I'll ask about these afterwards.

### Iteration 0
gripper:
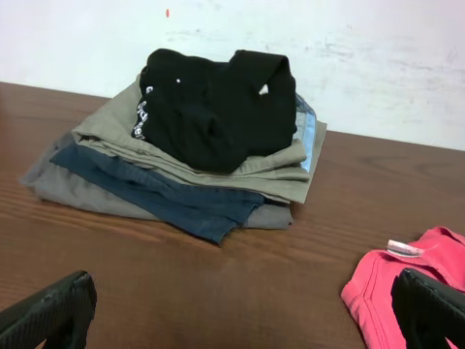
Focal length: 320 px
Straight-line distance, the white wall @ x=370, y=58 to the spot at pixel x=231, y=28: twenty-four centimetres.
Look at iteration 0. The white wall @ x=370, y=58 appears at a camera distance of fifty-two centimetres.
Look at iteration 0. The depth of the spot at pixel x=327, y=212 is thirty-nine centimetres.

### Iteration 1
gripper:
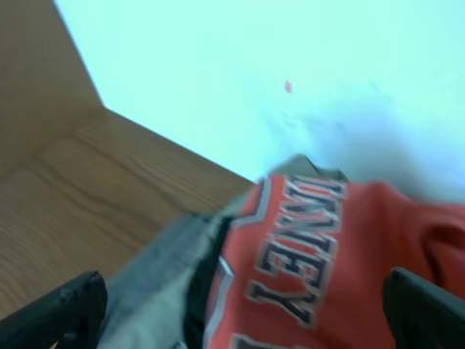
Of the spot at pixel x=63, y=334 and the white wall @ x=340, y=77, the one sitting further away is the white wall @ x=340, y=77.
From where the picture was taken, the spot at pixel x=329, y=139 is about twenty-seven centimetres away.
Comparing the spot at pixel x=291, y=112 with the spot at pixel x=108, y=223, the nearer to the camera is the spot at pixel x=291, y=112.
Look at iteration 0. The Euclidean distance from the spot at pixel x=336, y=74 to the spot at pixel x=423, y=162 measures twenty-two centimetres.
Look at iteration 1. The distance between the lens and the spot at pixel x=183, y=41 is thirty-one centimetres.
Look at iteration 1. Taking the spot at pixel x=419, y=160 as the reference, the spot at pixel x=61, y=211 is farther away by nineteen centimetres.
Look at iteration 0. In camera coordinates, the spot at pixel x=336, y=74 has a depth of fifty-four centimetres.
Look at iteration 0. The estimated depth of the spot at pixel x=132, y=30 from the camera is fifty-five centimetres.
